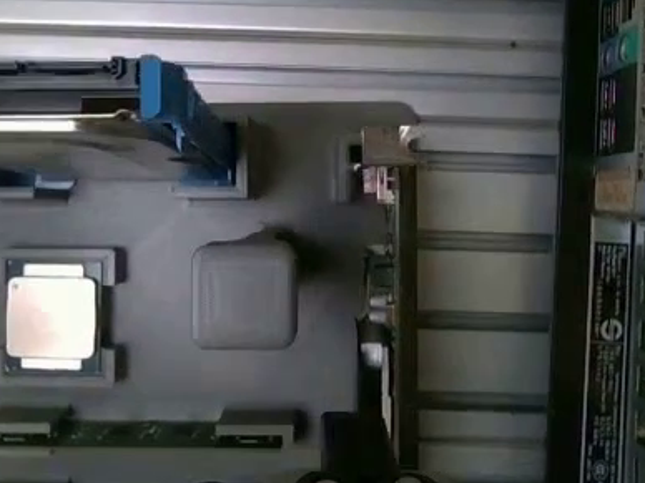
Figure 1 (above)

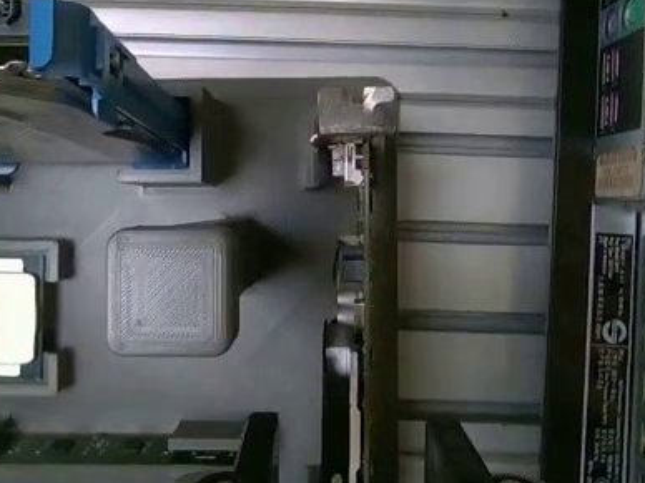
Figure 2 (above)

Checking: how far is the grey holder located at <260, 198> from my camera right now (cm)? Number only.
28.8
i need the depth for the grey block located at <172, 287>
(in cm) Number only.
14.7
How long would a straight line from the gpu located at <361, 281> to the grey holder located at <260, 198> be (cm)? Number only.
8.6
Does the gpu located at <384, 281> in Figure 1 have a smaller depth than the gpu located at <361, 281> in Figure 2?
No
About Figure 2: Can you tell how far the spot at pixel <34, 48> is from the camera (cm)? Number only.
12.4
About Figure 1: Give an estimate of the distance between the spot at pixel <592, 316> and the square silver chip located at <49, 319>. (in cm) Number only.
25.4
